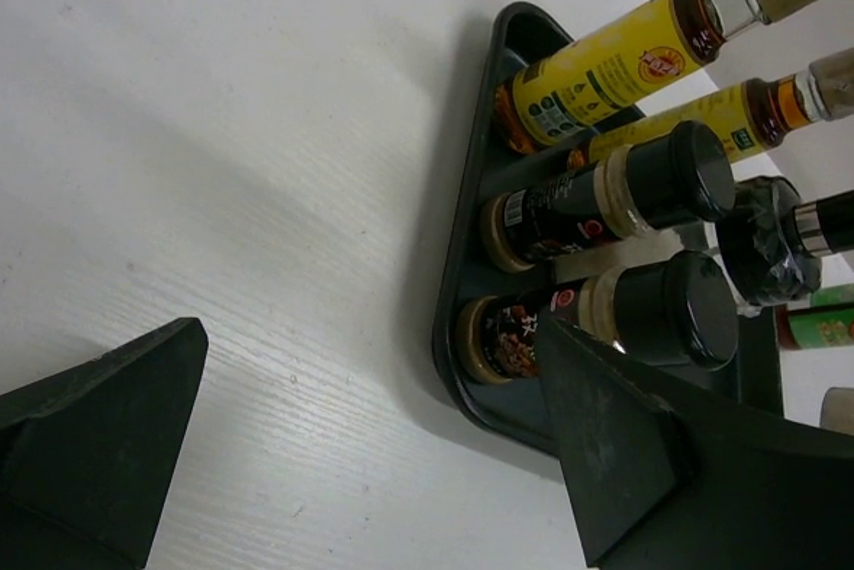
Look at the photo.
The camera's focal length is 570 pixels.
Is the tool tip left of the black tray at 480,280?
Options: No | Yes
Yes
Does the TCP fall short of the black tray at 480,280 after 20cm along its heading?
Options: Yes | No
No
